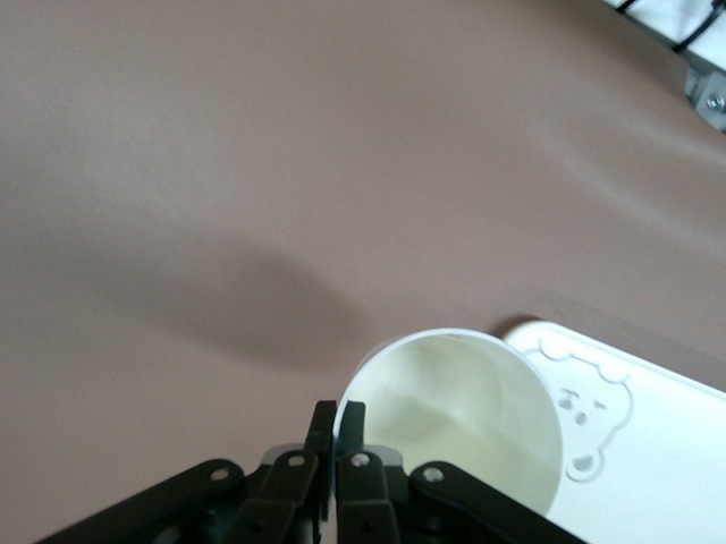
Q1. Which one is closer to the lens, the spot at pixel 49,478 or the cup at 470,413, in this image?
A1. The cup at 470,413

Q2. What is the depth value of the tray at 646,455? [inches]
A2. 13.0 in

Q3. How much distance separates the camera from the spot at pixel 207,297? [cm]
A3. 29.4 cm

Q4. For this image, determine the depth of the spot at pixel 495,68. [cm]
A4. 30.5 cm

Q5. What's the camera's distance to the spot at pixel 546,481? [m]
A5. 0.155 m

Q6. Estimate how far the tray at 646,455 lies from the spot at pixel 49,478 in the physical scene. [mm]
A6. 425 mm

